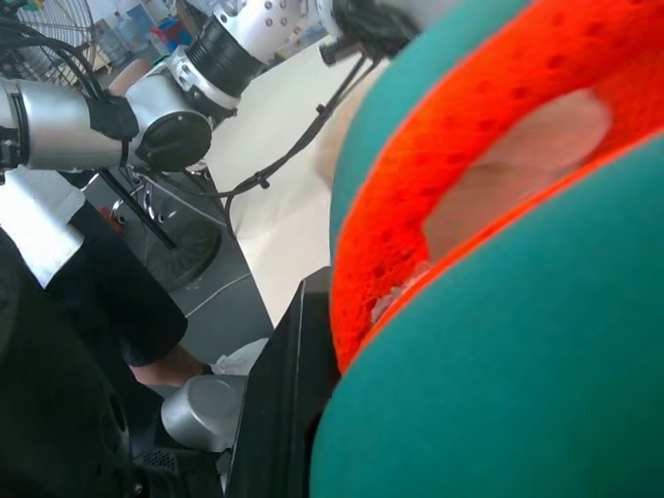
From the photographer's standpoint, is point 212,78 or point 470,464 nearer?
point 470,464

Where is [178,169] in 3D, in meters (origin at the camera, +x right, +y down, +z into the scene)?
(-0.131, -0.070, 0.361)

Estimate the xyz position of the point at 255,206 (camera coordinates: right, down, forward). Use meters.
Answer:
(-0.081, -0.048, 0.468)

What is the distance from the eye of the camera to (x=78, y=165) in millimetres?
323

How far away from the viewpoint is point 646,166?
4.5cm

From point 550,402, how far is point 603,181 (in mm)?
26

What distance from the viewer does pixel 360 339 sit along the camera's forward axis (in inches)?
2.49

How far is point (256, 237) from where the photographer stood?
43.1 centimetres

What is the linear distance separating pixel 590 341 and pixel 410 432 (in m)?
0.024

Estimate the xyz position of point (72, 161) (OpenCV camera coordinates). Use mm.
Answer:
(-199, -69, 317)

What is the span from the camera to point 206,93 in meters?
0.338

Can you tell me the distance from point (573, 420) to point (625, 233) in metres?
0.022

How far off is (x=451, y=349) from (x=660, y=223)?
2.6 cm

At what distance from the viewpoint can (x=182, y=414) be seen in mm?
430

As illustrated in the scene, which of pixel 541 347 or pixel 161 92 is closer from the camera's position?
pixel 541 347

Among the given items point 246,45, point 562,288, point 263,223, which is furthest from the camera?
point 263,223

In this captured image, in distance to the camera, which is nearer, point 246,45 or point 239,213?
point 246,45

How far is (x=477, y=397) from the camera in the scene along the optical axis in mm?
48

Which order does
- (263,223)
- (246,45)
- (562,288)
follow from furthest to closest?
1. (263,223)
2. (246,45)
3. (562,288)

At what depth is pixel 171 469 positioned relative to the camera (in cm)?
35.5

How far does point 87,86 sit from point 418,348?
0.356 m

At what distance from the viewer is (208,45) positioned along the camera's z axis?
1.049 ft

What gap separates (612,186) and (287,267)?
341 mm
